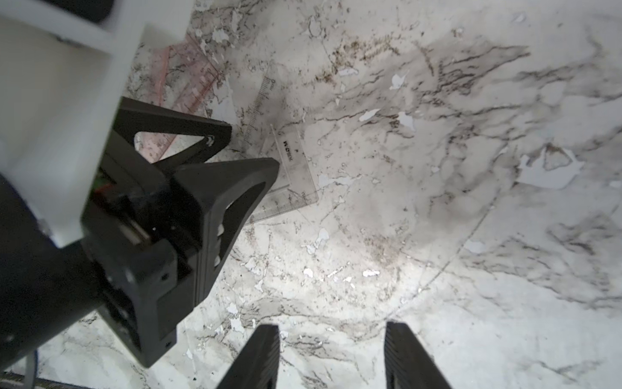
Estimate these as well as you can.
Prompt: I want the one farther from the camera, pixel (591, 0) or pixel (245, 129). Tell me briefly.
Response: Given pixel (591, 0) and pixel (245, 129), the farther one from the lens is pixel (245, 129).

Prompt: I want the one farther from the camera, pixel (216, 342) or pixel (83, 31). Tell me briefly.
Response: Given pixel (216, 342) and pixel (83, 31), the farther one from the lens is pixel (216, 342).

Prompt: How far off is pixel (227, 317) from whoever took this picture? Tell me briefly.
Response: Pixel (227, 317) is at a depth of 0.220 m.

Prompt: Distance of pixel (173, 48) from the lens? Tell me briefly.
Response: Pixel (173, 48) lies at roughly 0.201 m from the camera.

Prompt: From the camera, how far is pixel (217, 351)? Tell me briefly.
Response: Pixel (217, 351) is at a depth of 0.229 m.

